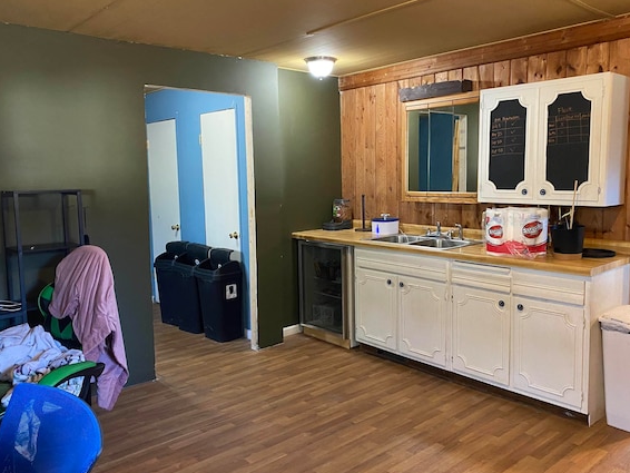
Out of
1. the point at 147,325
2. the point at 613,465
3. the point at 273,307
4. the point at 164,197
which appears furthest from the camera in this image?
the point at 164,197

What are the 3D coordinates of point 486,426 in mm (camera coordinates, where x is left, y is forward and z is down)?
(-999, 3237, 1106)

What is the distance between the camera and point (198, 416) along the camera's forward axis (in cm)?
349

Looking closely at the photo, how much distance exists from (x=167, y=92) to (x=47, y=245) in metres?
2.77

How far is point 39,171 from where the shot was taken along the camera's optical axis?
3.56 m

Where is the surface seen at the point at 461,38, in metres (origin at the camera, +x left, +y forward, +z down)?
(-0.99, 3.79, -1.34)

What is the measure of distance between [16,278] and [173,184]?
265 cm

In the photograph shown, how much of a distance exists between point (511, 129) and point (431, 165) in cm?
95

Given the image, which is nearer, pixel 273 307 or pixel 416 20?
pixel 416 20

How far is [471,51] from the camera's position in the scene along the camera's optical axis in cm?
416

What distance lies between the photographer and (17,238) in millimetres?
3366

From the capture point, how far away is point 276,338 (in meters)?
4.87

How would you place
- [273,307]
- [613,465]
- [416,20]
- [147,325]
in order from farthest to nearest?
[273,307] → [147,325] → [416,20] → [613,465]

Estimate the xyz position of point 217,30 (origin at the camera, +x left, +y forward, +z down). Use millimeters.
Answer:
(606, 3538, -1283)

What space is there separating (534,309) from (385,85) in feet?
8.10

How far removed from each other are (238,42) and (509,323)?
101 inches

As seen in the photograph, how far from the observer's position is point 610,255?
3369 mm

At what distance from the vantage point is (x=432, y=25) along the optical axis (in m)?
3.42

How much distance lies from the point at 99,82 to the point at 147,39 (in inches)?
16.8

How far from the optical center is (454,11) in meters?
3.15

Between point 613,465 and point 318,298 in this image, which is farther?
point 318,298

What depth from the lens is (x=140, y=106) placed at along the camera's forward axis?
392 centimetres
